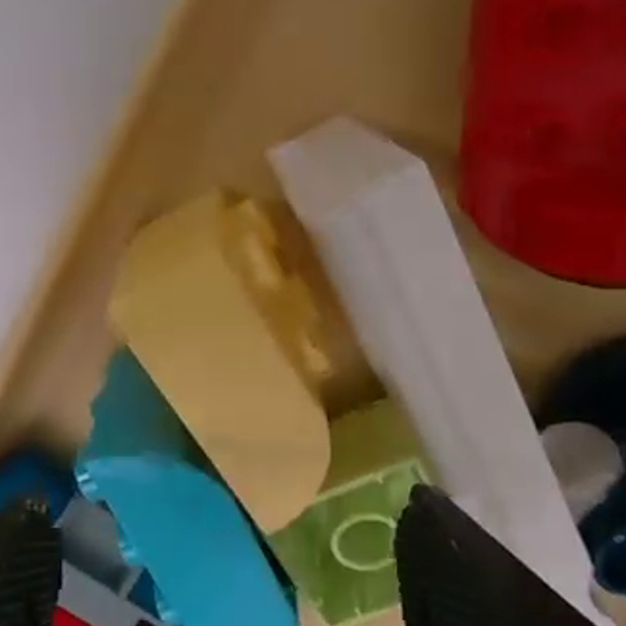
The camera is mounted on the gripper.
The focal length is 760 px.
Q1. Would the gripper still be short of the yellow block at pixel x=208, y=363 after advancing 5 cm in the direction it points?
(A) Yes
(B) No
A1. B

Q2. In the wrist camera, up or down from the end effector centerline, how far is the yellow block at pixel x=208, y=363, in cm?
A2. up 1 cm

